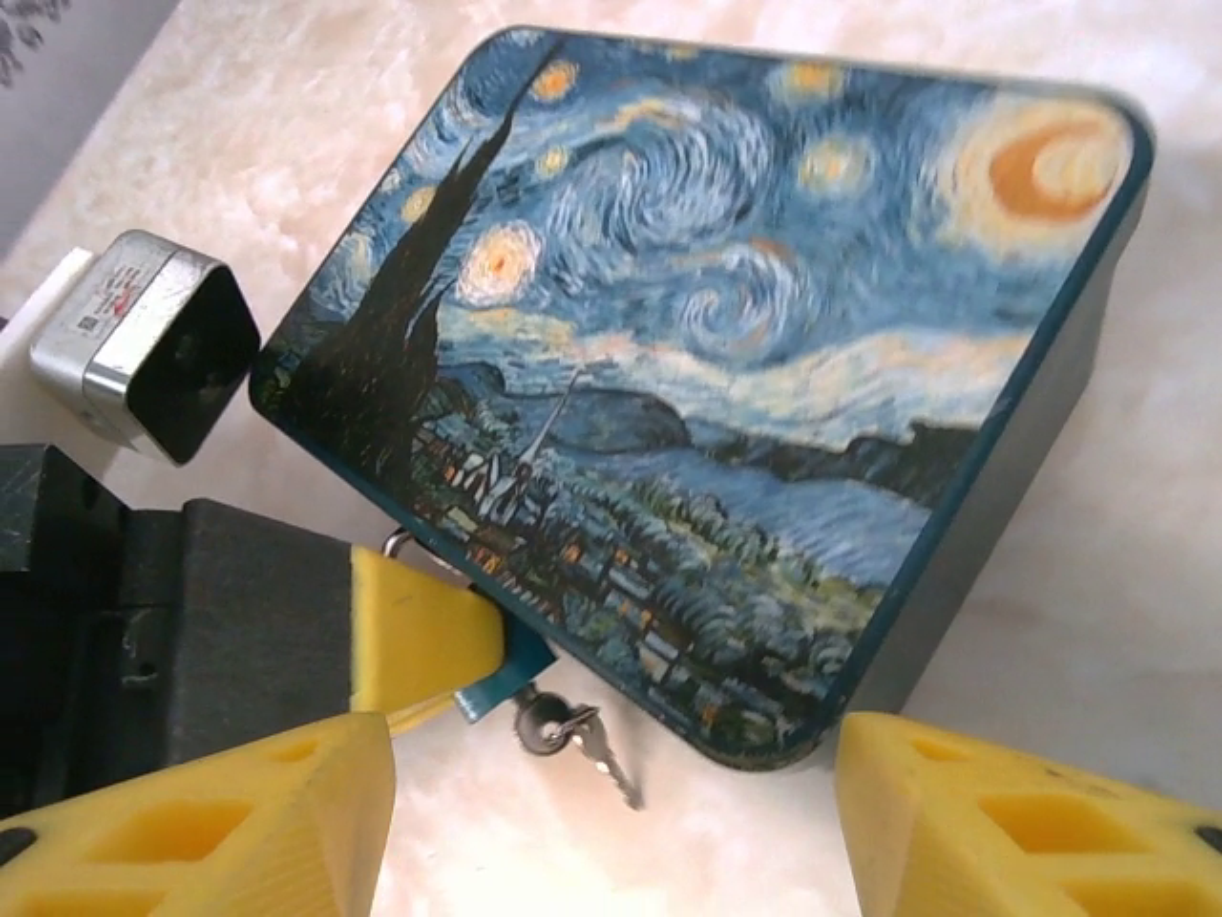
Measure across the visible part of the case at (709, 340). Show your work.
Physical span ≈ 12.8 cm
Edge pixels: (521, 615), (896, 69)
Span in the image = sqrt((896 - 521)^2 + (615 - 69)^2) = 662 px
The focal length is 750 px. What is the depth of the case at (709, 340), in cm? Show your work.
Depth = focal length * physical span / span in the image = 750 * 12.8 / 662 = 14.5 cm
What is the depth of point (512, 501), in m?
0.147
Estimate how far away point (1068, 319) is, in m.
0.117
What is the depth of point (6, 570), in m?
0.120
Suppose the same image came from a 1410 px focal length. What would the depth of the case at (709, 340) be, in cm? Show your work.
Depth = focal length * physical span / span in the image = 1410 * 12.8 / 662 = 27.3 cm
